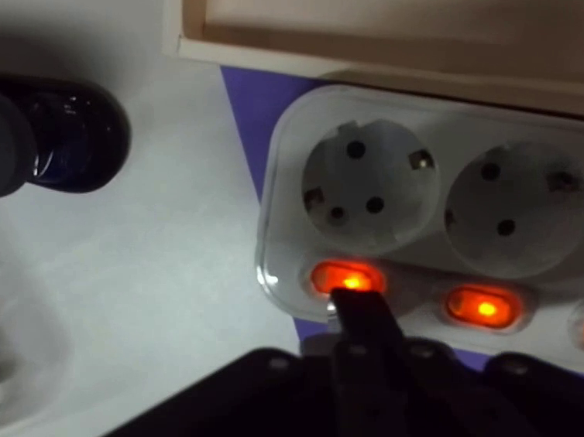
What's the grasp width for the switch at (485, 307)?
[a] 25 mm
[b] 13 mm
b
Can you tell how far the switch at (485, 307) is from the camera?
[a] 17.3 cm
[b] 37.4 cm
a
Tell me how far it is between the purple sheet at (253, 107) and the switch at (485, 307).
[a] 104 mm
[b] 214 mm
a
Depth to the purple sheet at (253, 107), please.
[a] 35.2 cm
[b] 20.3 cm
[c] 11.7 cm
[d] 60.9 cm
b
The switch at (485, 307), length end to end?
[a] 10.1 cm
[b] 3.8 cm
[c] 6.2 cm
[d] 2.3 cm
d
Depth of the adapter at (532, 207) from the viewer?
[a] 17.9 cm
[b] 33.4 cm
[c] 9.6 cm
a
